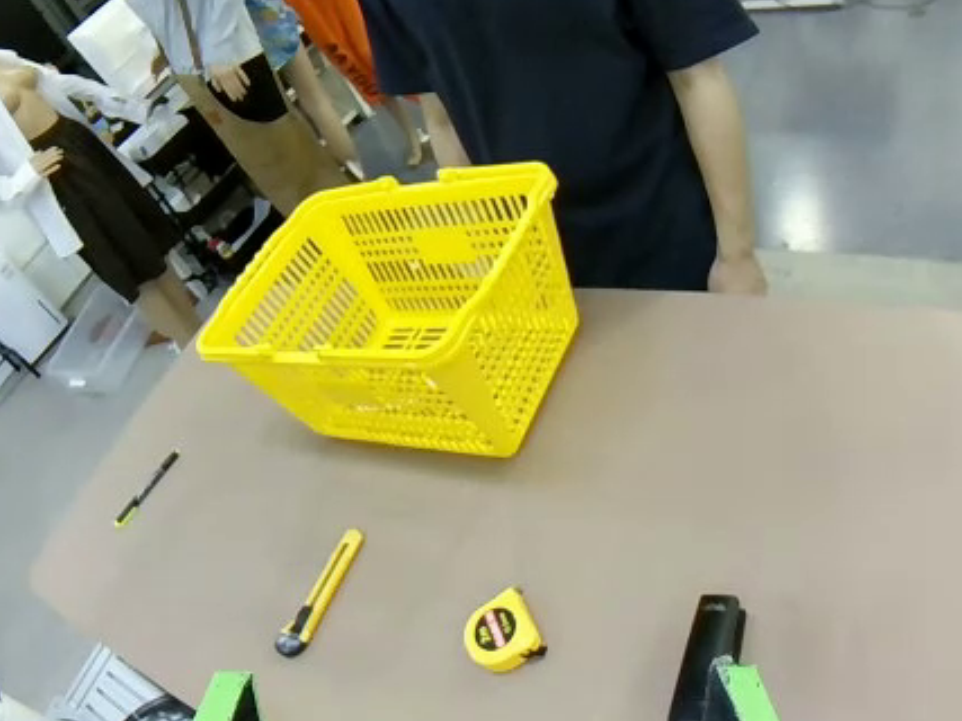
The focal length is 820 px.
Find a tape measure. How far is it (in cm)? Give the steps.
Pixel: (503, 634)
Edges: (467, 654), (533, 616)
Span in the image = √((533 - 467)² + (654 - 616)²) = 76 px
Real span ≈ 6.3 cm
Depth = focal length × real span / span in the image = 820 × 6.3 / 76 = 68.0 cm
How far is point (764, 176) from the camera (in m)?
2.33
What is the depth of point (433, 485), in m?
0.82
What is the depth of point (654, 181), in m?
0.95
